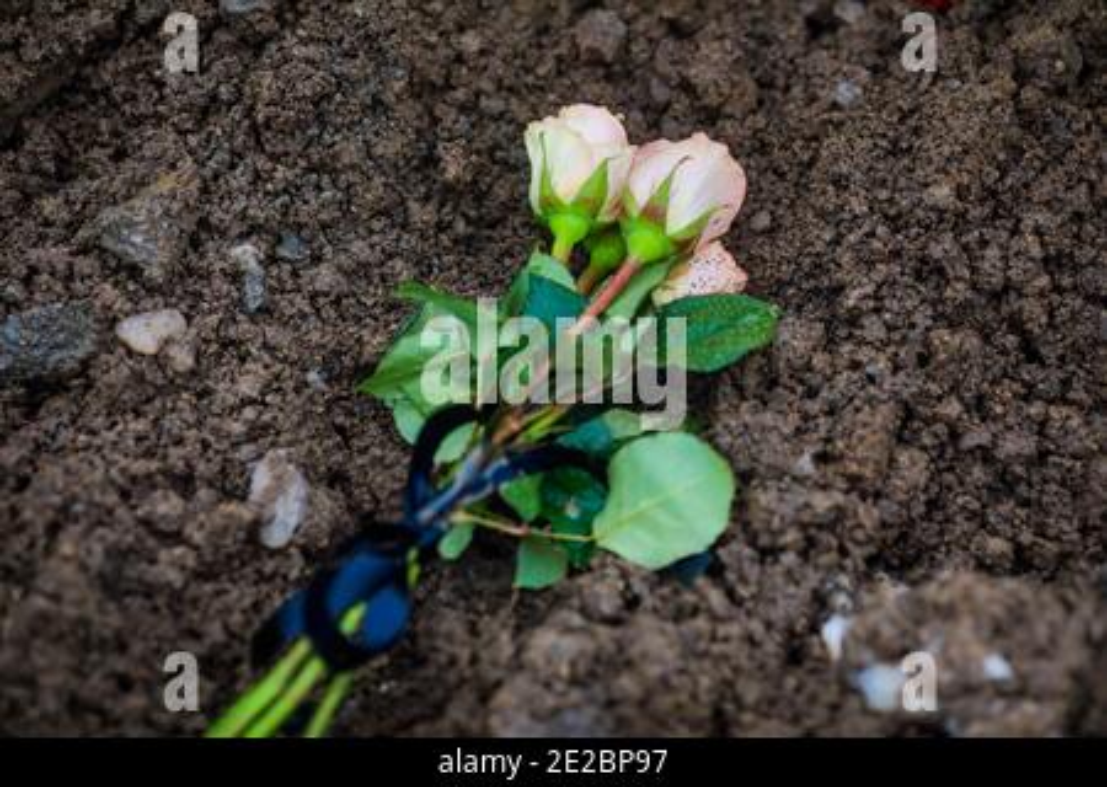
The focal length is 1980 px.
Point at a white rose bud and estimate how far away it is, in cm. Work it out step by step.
Location: (576, 170)
Opposite edges: (567, 259), (586, 104)
Size in pixels = √((586 - 567)² + (259 - 104)²) = 156 px
Real size ≈ 5.3 cm
Depth = focal length × real size / size in pixels = 1980 × 5.3 / 156 = 67.3 cm
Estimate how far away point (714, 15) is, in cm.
77.4
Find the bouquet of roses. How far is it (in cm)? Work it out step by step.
Location: (544, 407)
Opposite edges: (259, 736), (731, 161)
Size in pixels = √((731 - 259)² + (736 - 161)²) = 744 px
Real size ≈ 24.5 cm
Depth = focal length × real size / size in pixels = 1980 × 24.5 / 744 = 65.2 cm
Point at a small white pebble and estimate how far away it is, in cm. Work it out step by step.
Location: (279, 498)
Opposite edges: (274, 451), (281, 544)
Size in pixels = √((281 - 274)² + (544 - 451)²) = 93 px
Real size ≈ 3.1 cm
Depth = focal length × real size / size in pixels = 1980 × 3.1 / 93 = 66.0 cm
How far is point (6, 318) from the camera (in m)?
0.68
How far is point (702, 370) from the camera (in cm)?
66.5
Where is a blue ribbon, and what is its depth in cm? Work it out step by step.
Location: (394, 552)
Opposite edges: (261, 662), (542, 446)
Size in pixels = √((542 - 261)² + (662 - 446)²) = 354 px
Real size ≈ 10.7 cm
Depth = focal length × real size / size in pixels = 1980 × 10.7 / 354 = 59.8 cm
